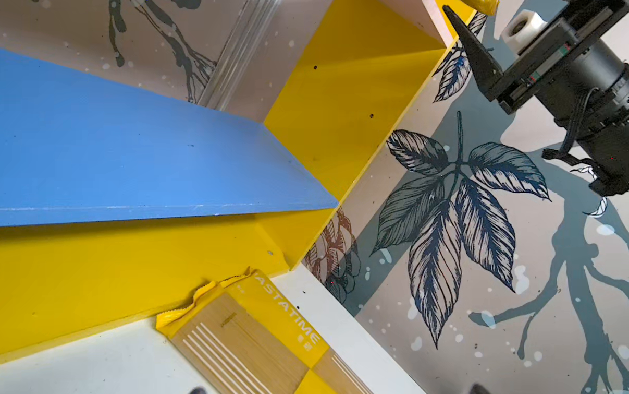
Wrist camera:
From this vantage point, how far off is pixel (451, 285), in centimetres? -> 59 centimetres
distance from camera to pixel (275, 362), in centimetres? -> 39 centimetres
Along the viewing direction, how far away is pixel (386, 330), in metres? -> 0.65 metres
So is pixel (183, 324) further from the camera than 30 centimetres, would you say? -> yes
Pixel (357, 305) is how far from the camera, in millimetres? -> 678 millimetres
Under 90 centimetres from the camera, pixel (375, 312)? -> yes
